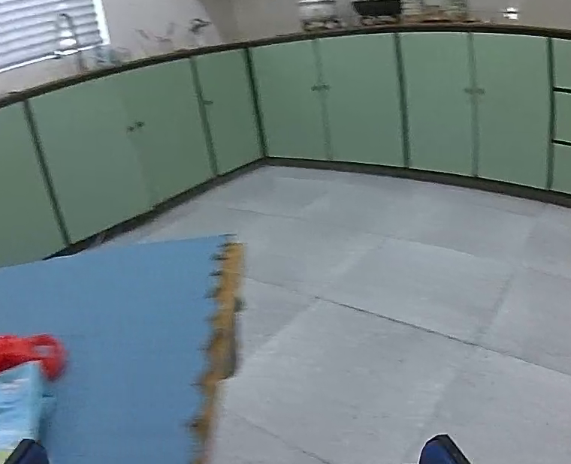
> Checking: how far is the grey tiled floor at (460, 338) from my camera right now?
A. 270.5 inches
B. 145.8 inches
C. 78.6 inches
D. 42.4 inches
D
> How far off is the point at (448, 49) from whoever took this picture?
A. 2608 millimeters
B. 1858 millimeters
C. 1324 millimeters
B
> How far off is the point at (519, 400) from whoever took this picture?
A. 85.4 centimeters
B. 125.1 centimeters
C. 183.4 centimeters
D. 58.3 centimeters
A
